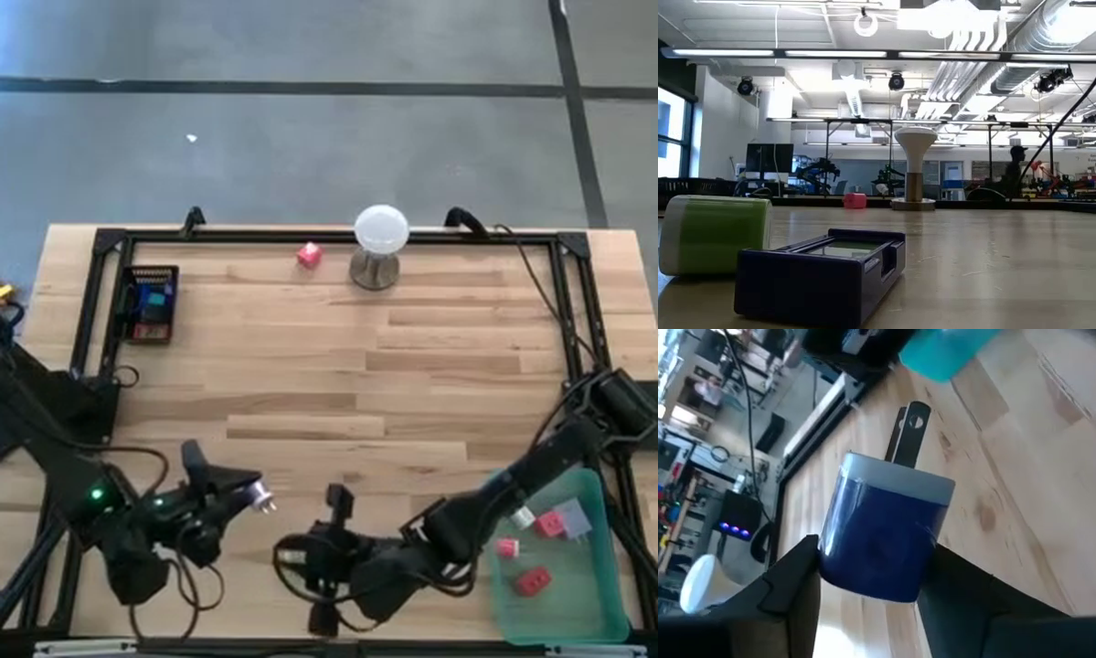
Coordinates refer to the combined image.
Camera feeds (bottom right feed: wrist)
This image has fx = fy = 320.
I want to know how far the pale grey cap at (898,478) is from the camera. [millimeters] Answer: 79 millimeters
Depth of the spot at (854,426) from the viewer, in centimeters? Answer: 65.1 centimeters
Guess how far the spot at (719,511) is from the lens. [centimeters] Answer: 338.2 centimeters
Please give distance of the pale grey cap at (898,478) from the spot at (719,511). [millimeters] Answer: 3744 millimeters
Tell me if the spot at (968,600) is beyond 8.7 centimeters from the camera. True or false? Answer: false
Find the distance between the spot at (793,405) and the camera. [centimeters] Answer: 408.2 centimeters
